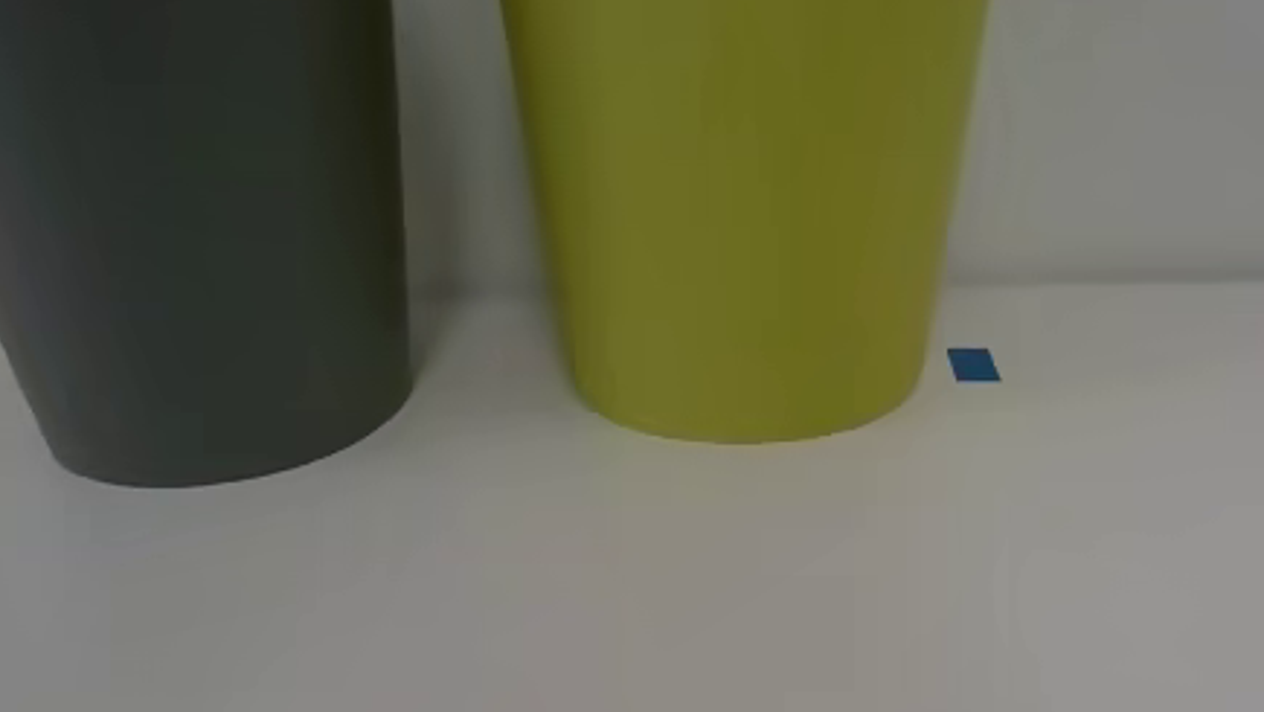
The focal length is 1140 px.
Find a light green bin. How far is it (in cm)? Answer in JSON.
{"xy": [754, 100], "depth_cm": 37.9}
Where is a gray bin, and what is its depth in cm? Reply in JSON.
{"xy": [187, 158], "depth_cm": 37.9}
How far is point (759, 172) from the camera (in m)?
0.39
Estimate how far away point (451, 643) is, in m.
0.34
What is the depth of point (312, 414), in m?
0.45
